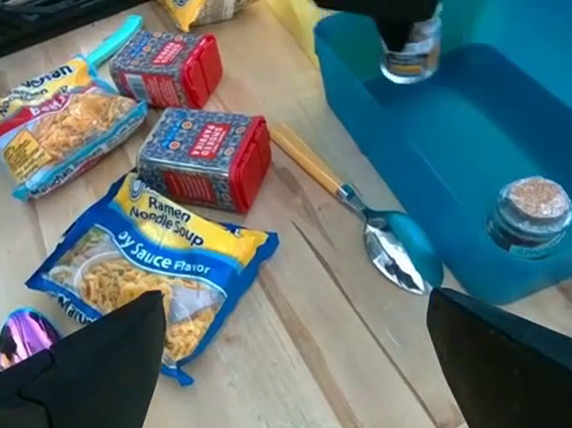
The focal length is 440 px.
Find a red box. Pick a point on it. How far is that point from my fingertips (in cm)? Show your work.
Where the fingertips would meet: pixel (310, 315), depth ~ 10.9 cm
Red box: pixel (166, 65), depth ~ 38.5 cm
Forward = object depth - fingertip depth = 38.5 - 10.9 = 27.6 cm
Right of the fingertips ~ -10.0 cm
Down from the fingertips ~ -17.2 cm
Distance = sqrt(forward**2 + right**2 + down**2) = sqrt(27.6**2 + (-10.0)**2 + (-17.2)**2) = 34.0 cm
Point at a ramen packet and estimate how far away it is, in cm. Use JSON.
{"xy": [139, 246], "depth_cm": 28.7}
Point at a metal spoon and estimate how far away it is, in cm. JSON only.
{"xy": [399, 248], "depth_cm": 29.0}
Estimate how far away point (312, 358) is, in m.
0.264
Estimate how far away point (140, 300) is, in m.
0.098
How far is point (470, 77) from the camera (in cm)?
38.7
